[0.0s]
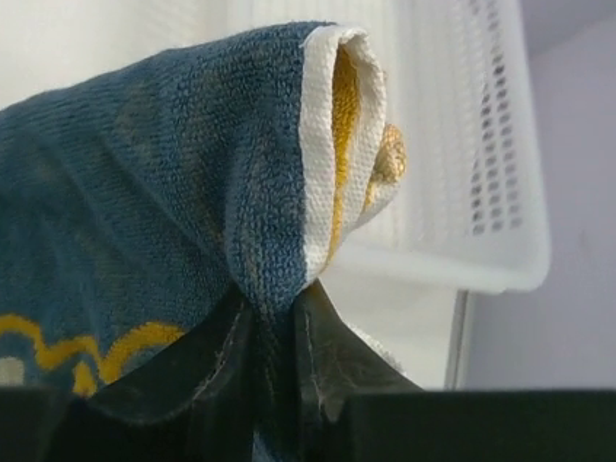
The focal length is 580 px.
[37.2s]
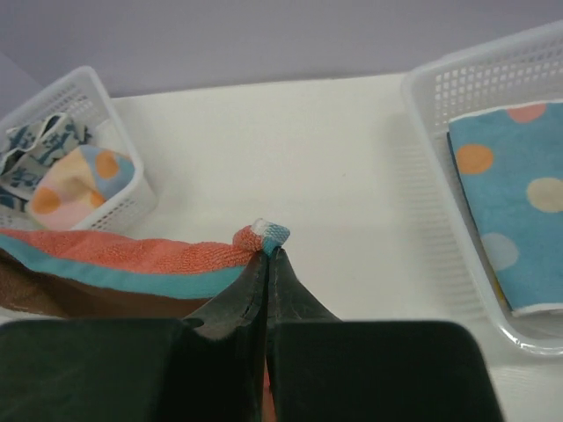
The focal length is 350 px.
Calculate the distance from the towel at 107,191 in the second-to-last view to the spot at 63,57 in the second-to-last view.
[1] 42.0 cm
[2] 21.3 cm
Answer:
2
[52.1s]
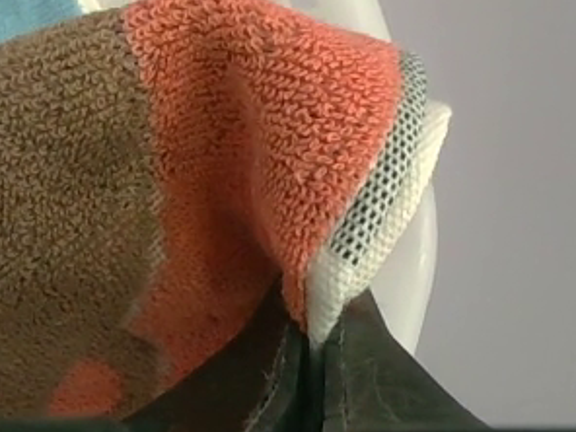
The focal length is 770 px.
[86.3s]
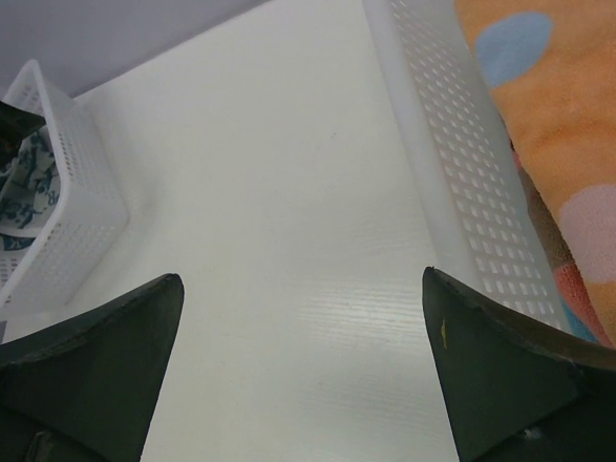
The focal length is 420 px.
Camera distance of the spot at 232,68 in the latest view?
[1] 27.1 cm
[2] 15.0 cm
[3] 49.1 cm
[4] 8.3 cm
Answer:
3
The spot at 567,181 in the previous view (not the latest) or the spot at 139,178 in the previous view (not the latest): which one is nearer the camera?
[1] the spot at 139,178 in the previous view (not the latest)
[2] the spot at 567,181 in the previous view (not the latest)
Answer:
1
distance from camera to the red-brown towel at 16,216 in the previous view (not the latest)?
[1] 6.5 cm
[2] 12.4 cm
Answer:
2
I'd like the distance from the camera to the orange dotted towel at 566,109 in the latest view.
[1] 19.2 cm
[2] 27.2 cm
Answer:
1
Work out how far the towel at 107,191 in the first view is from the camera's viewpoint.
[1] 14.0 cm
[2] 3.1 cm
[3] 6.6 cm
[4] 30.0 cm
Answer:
1
